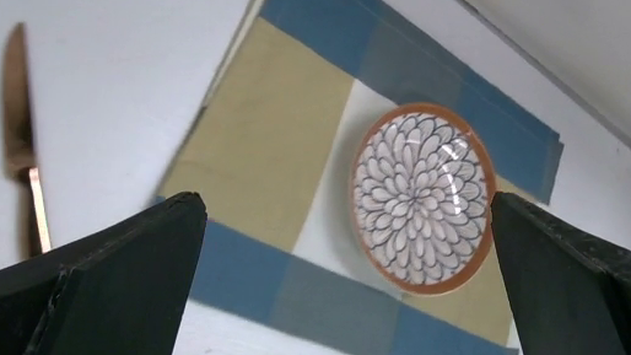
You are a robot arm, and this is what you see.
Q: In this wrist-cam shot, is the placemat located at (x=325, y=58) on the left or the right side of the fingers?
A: Left, as far as I can tell.
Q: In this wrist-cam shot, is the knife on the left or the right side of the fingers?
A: Left, as far as I can tell.
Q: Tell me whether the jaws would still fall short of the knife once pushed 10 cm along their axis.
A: Yes.
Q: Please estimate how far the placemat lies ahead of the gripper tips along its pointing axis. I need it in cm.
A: Still 30.8 cm.
